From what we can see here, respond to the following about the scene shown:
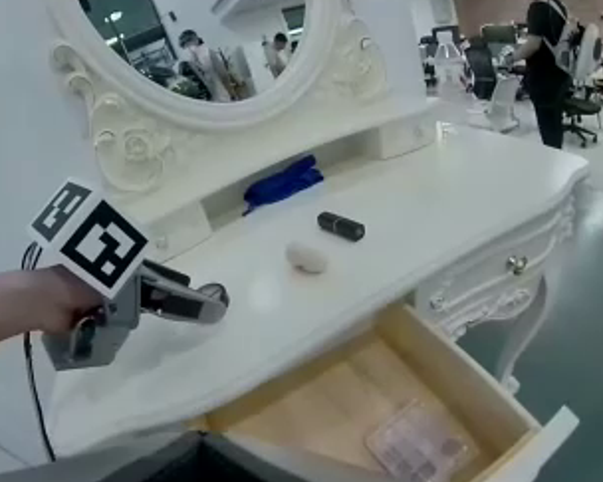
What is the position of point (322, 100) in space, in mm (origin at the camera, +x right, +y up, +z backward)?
(55, 304, -654)

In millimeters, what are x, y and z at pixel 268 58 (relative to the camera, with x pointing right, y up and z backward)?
(-49, 386, -603)

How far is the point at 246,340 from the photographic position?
1.000ft

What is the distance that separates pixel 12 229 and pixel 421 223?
739mm

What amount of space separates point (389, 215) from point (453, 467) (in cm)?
33.6

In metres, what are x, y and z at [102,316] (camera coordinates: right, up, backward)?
(-0.163, -0.061, -0.204)

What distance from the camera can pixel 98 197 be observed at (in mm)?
184

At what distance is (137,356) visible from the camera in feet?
0.999

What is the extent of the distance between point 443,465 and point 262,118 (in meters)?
0.622

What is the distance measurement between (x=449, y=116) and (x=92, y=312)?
2.547 feet

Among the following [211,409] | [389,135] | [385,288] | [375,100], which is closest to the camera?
[211,409]

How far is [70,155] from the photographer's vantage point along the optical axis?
455 mm

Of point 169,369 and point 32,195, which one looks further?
point 32,195

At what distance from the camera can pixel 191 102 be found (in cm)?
51.6

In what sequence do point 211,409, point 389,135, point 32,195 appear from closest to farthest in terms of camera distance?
point 211,409
point 32,195
point 389,135

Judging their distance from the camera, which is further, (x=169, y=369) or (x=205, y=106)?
(x=205, y=106)

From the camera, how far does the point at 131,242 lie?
208 mm

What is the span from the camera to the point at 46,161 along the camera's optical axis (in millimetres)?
432

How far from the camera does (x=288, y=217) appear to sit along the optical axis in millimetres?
525

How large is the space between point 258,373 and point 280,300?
9.8cm

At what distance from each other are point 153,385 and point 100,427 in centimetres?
7.5

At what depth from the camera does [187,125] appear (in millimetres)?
530

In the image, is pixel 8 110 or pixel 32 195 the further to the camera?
pixel 32 195
